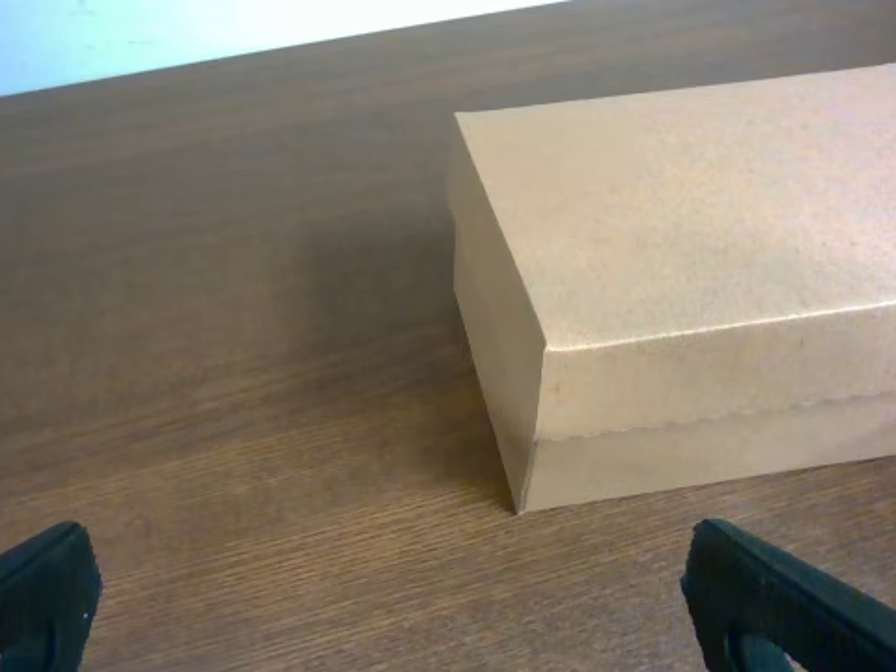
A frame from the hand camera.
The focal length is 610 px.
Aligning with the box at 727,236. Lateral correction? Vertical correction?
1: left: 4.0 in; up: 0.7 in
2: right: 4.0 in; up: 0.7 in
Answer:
2: right: 4.0 in; up: 0.7 in
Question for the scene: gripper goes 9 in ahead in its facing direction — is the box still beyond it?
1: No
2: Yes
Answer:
1: No
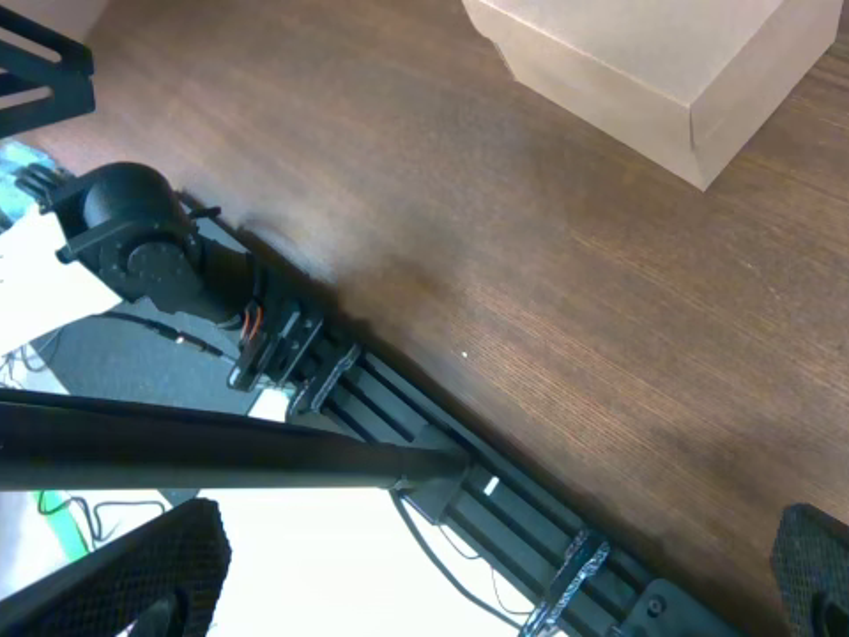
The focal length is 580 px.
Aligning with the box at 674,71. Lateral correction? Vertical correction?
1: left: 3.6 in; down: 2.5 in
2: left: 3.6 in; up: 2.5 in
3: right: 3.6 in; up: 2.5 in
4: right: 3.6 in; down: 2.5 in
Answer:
3: right: 3.6 in; up: 2.5 in
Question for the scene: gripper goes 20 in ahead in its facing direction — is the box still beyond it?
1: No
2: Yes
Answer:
1: No
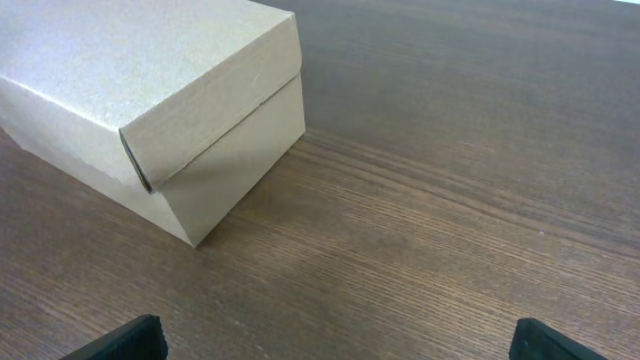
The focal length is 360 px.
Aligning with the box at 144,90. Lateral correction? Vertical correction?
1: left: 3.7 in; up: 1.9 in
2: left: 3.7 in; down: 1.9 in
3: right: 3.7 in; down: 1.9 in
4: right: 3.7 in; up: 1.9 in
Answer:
1: left: 3.7 in; up: 1.9 in
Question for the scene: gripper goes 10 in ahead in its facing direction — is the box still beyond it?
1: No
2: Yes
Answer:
1: No
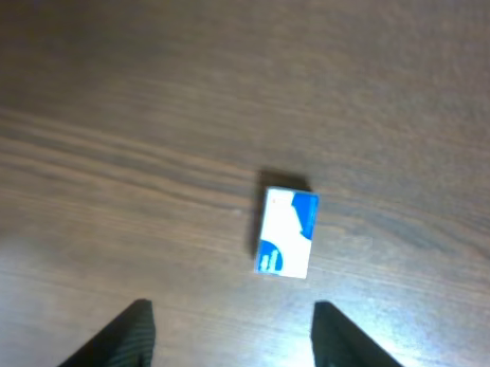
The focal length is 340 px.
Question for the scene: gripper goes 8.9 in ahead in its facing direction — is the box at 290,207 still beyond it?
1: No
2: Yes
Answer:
1: No
